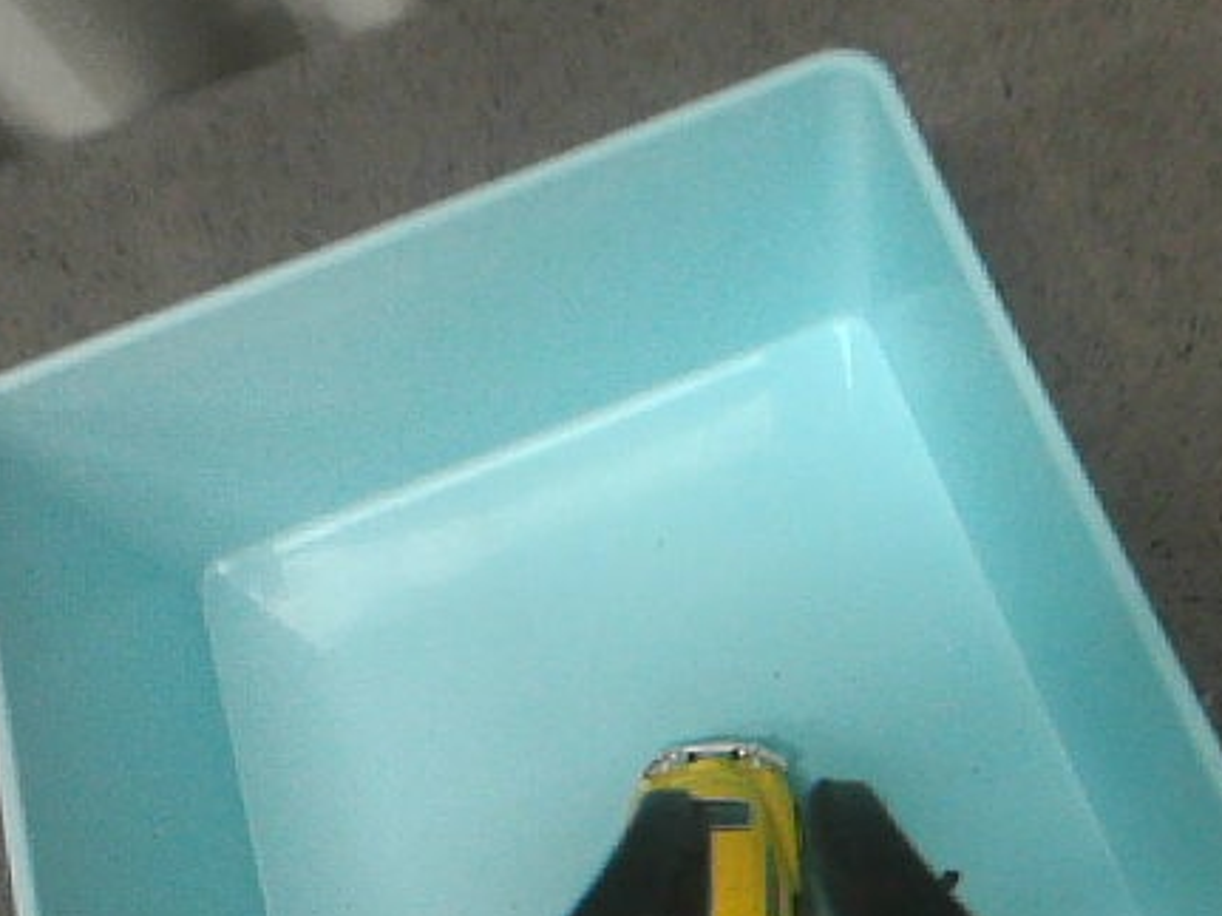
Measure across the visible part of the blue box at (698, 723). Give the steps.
Actual size ≈ 23.3 cm
Opposite edges: (7, 824), (1172, 655)
Size in the image = √((1172 − 7)² + (824 − 655)²) = 1177 px
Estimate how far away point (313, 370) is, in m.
0.357
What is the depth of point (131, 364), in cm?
33.5
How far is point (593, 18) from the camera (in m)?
0.472
